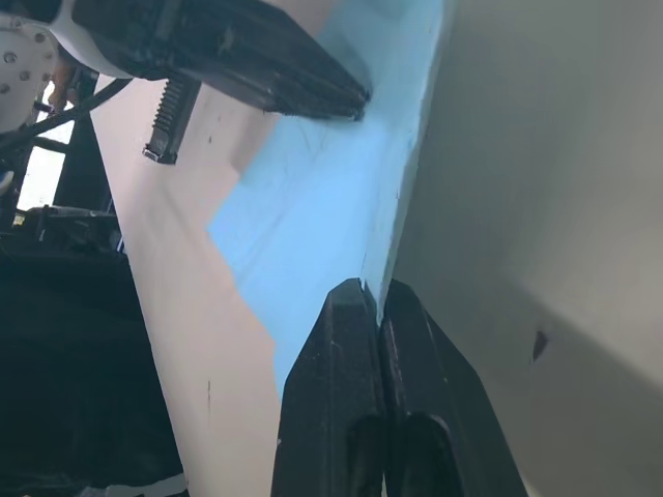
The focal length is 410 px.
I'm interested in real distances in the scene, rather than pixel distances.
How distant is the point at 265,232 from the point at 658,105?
12.9cm

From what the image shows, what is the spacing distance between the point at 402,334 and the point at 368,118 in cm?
8.3

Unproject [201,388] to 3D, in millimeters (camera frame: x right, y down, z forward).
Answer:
(-59, 65, 183)

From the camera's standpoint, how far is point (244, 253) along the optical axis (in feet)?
0.578

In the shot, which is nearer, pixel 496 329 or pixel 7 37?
pixel 496 329

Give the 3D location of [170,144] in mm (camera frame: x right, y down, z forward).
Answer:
(-69, -43, 173)

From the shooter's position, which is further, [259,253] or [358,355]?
[259,253]

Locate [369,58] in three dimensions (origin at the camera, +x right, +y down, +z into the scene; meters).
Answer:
(0.013, -0.064, 0.138)

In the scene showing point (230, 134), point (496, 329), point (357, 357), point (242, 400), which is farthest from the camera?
point (230, 134)

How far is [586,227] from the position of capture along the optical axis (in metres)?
0.082

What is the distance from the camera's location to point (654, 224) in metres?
0.075

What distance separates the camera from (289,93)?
130 millimetres

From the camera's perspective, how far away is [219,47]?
129mm

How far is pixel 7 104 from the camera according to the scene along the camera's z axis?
0.639 ft

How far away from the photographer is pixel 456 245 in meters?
0.100

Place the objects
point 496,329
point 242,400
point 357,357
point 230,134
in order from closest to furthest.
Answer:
1. point 357,357
2. point 496,329
3. point 242,400
4. point 230,134

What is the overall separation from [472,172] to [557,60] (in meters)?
0.031

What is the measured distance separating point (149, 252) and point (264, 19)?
0.199 m

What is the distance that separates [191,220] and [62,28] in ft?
0.373

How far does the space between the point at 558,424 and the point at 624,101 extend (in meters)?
0.066

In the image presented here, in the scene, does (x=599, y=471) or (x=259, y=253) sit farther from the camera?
(x=259, y=253)

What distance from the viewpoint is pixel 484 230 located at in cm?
9.6

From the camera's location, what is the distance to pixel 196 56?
0.428 feet
